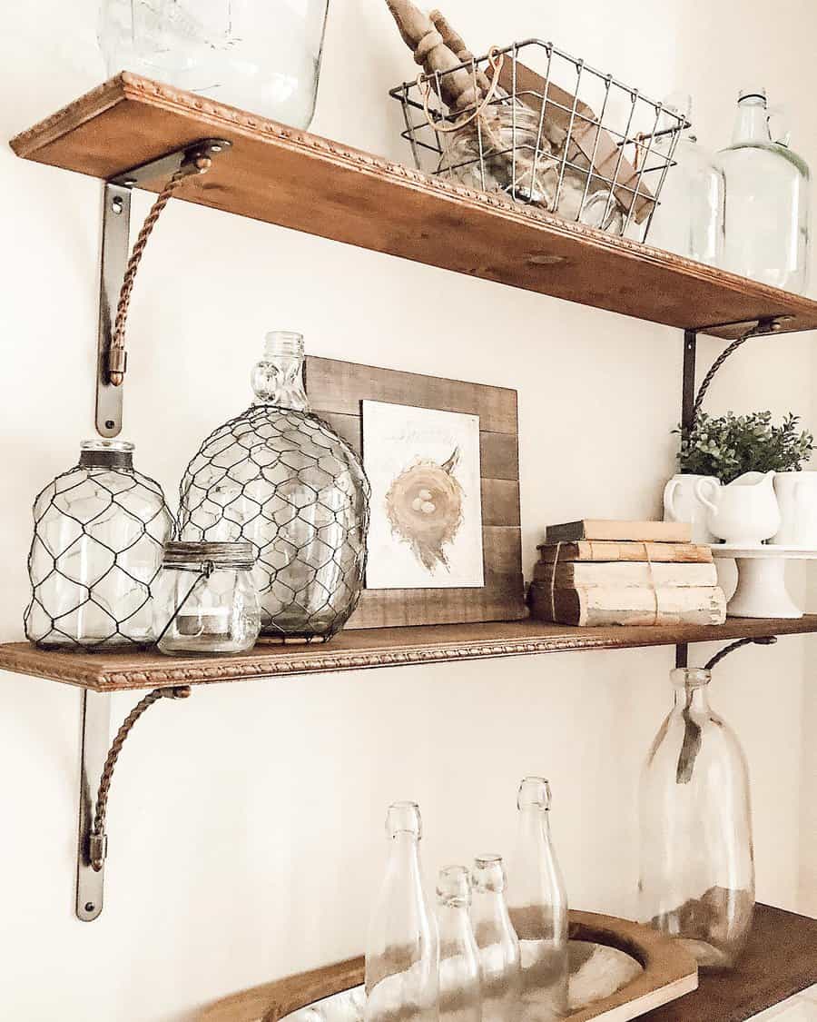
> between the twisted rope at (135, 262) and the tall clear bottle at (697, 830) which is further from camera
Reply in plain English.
Measured from the camera, the farther of the twisted rope at (135, 262) and the tall clear bottle at (697, 830) is the tall clear bottle.
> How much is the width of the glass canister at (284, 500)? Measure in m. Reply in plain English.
The estimated width of the glass canister at (284, 500) is 0.187 m.
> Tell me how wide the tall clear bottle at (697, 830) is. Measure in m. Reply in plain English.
The span of the tall clear bottle at (697, 830) from edge to edge is 0.138 m.
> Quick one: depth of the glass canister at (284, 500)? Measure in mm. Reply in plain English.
The distance from the camera to the glass canister at (284, 500) is 1688 mm.
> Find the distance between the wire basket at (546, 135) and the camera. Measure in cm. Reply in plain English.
Along the camera's viewing axis, the wire basket at (546, 135) is 193.7 cm out.
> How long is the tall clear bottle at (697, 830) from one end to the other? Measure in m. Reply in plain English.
At full length, the tall clear bottle at (697, 830) measures close to 0.372 m.
